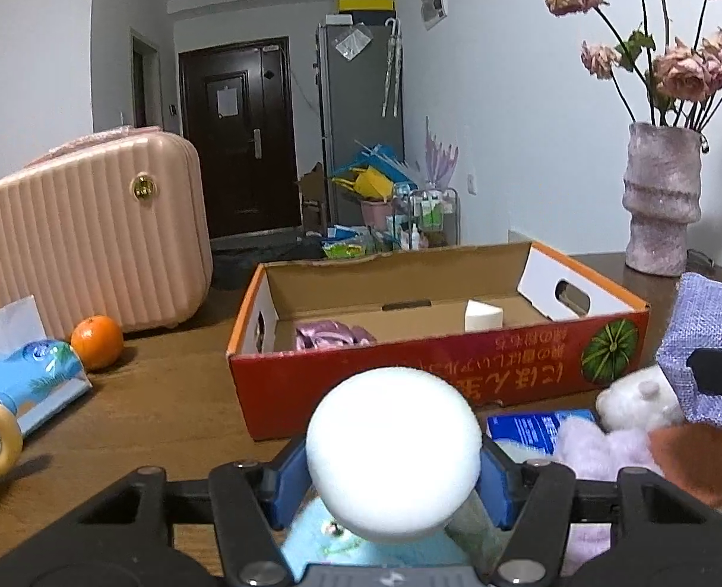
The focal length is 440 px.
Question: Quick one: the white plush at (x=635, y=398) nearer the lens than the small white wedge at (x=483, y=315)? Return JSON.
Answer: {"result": true}

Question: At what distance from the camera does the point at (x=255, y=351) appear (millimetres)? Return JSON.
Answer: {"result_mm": 356}

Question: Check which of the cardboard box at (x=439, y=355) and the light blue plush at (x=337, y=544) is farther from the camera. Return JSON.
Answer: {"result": "cardboard box"}

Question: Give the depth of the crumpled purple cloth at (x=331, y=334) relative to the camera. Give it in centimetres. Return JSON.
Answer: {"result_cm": 31.4}

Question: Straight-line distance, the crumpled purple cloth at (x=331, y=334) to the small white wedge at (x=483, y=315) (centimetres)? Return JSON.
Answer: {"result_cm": 19.1}

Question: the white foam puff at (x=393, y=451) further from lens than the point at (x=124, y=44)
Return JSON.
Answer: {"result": false}

